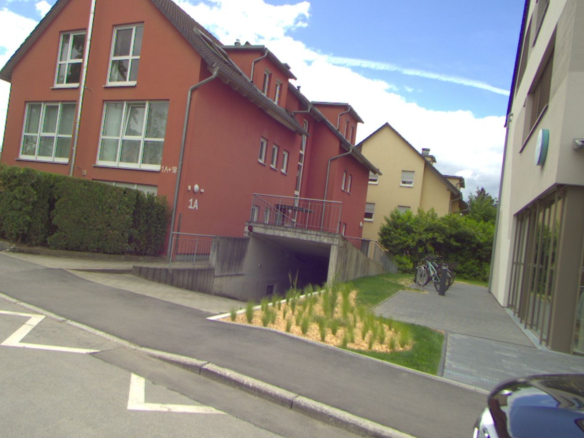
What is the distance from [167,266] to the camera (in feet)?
40.2

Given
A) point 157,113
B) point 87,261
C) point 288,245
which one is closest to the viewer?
point 87,261

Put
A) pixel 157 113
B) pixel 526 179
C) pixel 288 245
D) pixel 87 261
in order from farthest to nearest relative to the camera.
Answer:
pixel 288 245 → pixel 157 113 → pixel 526 179 → pixel 87 261

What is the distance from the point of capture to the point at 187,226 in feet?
44.4

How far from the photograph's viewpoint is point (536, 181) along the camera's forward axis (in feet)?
32.6

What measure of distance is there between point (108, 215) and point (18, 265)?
3.28 meters

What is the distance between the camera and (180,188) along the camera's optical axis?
13.2 meters

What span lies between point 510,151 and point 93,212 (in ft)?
50.0

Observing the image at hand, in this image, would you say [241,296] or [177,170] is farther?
[241,296]

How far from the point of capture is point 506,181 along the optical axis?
696 inches

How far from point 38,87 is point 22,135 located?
6.33 ft

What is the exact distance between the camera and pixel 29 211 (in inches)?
382

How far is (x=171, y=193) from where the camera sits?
43.8 feet

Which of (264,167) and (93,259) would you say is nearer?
(93,259)

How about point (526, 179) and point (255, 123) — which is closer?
point (526, 179)

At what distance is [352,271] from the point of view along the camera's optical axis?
1506 centimetres

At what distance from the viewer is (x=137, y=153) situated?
47.4ft

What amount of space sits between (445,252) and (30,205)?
79.2ft

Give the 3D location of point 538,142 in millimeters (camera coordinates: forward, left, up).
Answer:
(10483, -5566, 1678)

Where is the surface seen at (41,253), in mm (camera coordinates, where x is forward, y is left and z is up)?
(9906, 5999, -785)

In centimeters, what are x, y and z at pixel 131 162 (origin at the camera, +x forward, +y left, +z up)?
(1445, 550, 186)

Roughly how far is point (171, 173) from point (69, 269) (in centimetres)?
543

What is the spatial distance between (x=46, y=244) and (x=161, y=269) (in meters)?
3.04
